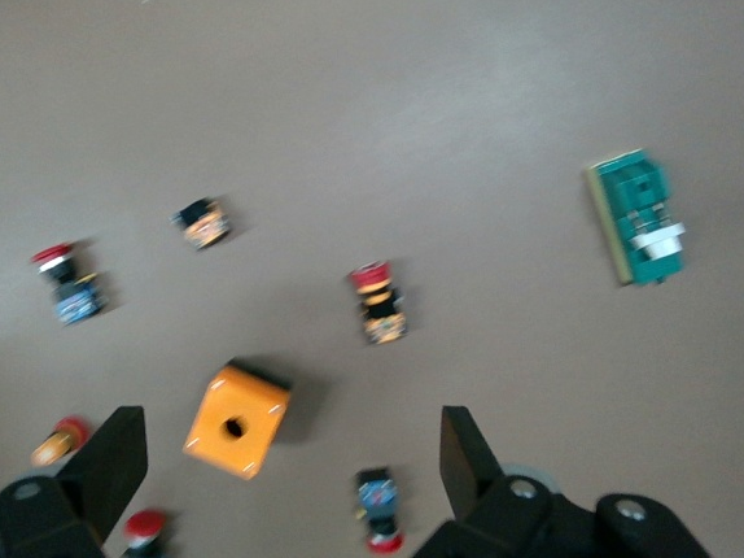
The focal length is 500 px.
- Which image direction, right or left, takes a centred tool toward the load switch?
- Right
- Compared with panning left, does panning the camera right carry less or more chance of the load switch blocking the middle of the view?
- More
